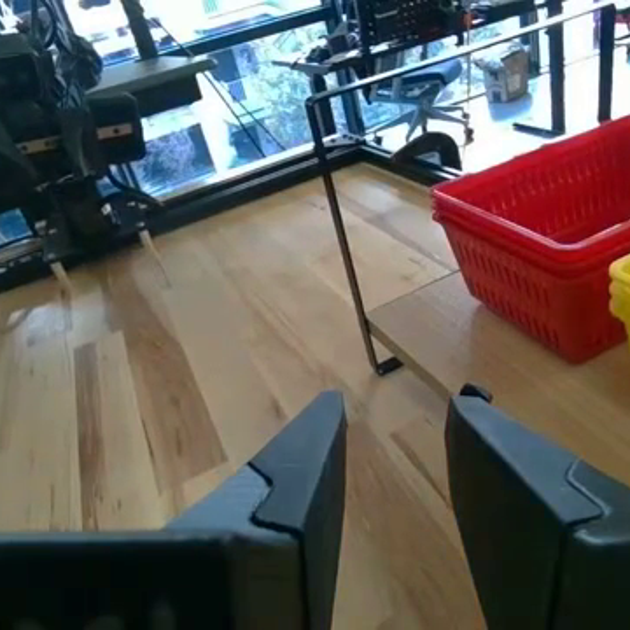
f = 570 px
how much do we shift the wrist sideways to center the fingers on the red basket at column 541, row 289
Tell me briefly.
About 8.1 centimeters to the right, I think.
Measured only along the gripper's pointing direction, how far away from the fingertips is the red basket at column 541, row 289? Tell me briefly.
Approx. 15.8 centimeters.
